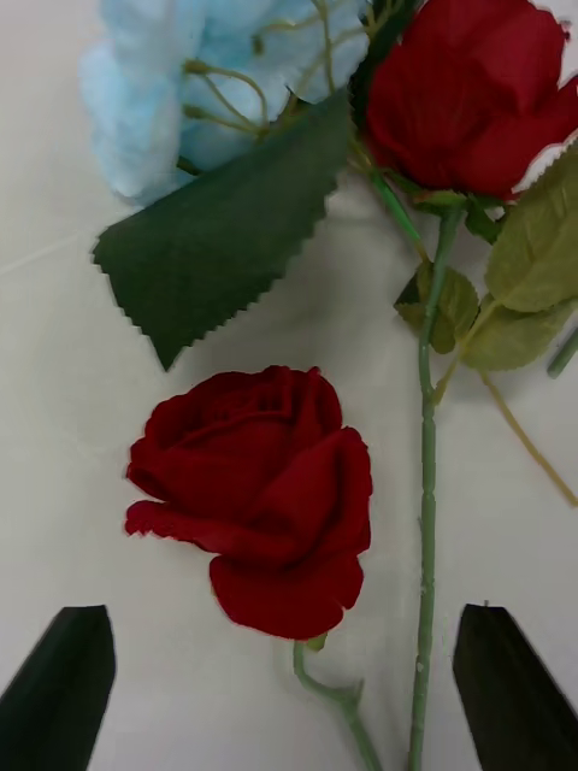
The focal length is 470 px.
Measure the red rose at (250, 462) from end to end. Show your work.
Physical span ≈ 8.5 cm
Endpoints: (243, 624), (254, 375)
Span in pixels = sqrt((254 - 243)^2 + (624 - 375)^2) = 249 px
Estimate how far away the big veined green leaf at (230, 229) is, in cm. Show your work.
Physical span ≈ 8.2 cm
Endpoints: (123, 308), (346, 146)
Span in pixels = sqrt((346 - 123)^2 + (308 - 146)^2) = 276 px
Distance from the camera = focal length * physical span / span in pixels = 470 * 8.2 / 276 = 14.0 cm
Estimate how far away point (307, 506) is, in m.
0.145
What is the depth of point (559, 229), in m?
0.172
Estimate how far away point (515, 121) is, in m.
0.153
